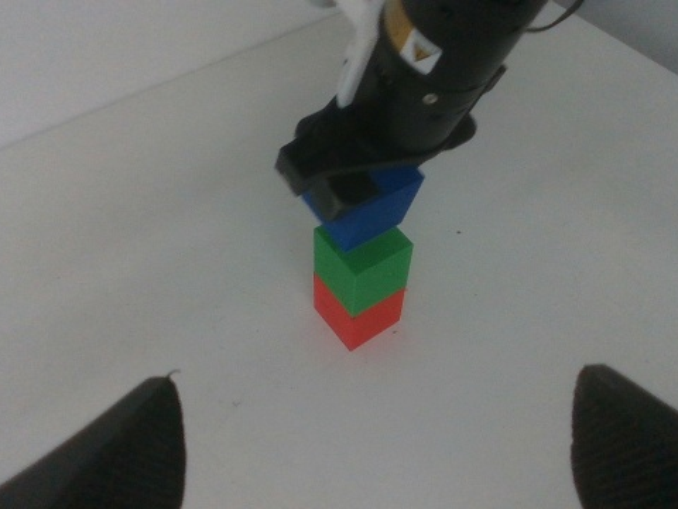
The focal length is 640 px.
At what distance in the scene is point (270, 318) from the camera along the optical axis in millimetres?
525

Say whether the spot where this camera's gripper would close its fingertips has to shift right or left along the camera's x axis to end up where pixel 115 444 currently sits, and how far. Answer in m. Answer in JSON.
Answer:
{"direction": "left", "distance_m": 0.039}

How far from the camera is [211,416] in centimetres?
47.1

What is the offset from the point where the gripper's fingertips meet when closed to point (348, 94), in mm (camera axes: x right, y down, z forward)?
(-3, -109, 192)

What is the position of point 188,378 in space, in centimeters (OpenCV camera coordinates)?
(-11.4, 9.4, 49.0)

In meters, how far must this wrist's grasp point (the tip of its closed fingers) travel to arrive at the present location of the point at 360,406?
0.367

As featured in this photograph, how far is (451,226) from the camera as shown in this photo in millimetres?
588

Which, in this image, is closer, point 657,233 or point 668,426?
point 668,426

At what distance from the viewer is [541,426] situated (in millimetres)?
469

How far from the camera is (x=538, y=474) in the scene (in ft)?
1.469

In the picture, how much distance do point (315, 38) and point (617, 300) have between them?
463mm

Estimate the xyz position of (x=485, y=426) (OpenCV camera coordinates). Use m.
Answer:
(0.107, 0.126, 0.469)

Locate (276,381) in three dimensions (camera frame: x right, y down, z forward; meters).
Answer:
(-0.048, 0.096, 0.489)

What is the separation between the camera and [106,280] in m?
0.549

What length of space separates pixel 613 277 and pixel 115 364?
0.420 meters

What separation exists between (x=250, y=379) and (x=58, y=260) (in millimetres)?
209

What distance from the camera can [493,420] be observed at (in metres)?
0.472

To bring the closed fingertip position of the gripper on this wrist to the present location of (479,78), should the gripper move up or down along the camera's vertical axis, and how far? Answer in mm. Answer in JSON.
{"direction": "up", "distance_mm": 110}

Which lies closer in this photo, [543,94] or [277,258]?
[277,258]

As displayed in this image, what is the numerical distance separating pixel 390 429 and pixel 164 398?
1.236 ft

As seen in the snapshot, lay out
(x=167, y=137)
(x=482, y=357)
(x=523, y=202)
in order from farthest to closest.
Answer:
(x=167, y=137) > (x=523, y=202) > (x=482, y=357)

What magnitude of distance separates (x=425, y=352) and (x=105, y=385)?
24.5 centimetres

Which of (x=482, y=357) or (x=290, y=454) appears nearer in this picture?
(x=290, y=454)

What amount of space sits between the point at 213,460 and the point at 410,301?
0.199 m

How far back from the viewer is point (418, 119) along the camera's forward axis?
0.307m

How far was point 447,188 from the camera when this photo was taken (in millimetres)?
618

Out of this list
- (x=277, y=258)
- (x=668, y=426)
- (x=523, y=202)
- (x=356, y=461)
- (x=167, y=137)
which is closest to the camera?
(x=668, y=426)
